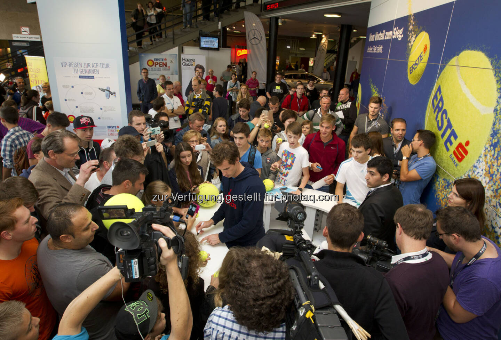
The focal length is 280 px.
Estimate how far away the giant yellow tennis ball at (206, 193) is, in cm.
317.0
